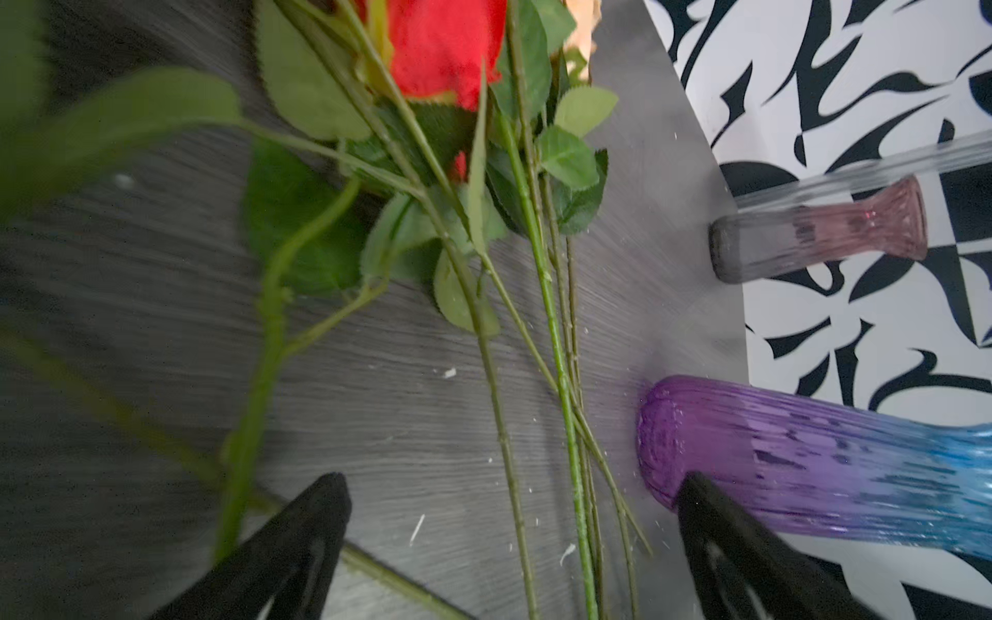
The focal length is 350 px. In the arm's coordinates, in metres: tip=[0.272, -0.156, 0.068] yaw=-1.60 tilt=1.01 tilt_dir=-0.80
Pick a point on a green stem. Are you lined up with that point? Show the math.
Green stem: at (514, 35)
Spot straight below the gripper: (391, 459)
Error right in the image ≈ 0.018 m
Error up in the image ≈ 0.159 m
Image right, in the arm's axes = (cos(yaw), sin(yaw)) = (cos(-1.60), sin(-1.60)) = (-0.029, -1.000)
Image up, in the arm's axes = (-sin(yaw), cos(yaw)) = (1.000, -0.029)
Move = error right · image right + error up · image up = 0.018 · (-0.029, -1.000) + 0.159 · (1.000, -0.029) = (0.158, -0.023) m
Target = tip + move = (0.272, -0.156) + (0.158, -0.023) = (0.430, -0.179) m
Length of the move = √(0.158² + (-0.023)²) = 0.160 m
Lined up (within 0.02 m)? 0.160 ≥ 0.02, so no
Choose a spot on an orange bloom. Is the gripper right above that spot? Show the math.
Orange bloom: at (435, 40)
Spot straight below the gripper: (391, 459)
Error right in the image ≈ -0.022 m (as if seen from straight overhead; perspective puts the point's pixel right of the landing spot)
Error up in the image ≈ 0.124 m
Image right, in the arm's axes = (cos(yaw), sin(yaw)) = (cos(-1.60), sin(-1.60)) = (-0.029, -1.000)
Image up, in the arm's axes = (-sin(yaw), cos(yaw)) = (1.000, -0.029)
Move = error right · image right + error up · image up = -0.022 · (-0.029, -1.000) + 0.124 · (1.000, -0.029) = (0.125, 0.018) m
Target = tip + move = (0.272, -0.156) + (0.125, 0.018) = (0.397, -0.138) m
Length of the move = √(0.125² + 0.018²) = 0.126 m
Lined up (within 0.02 m)? 0.126 ≥ 0.02, so no
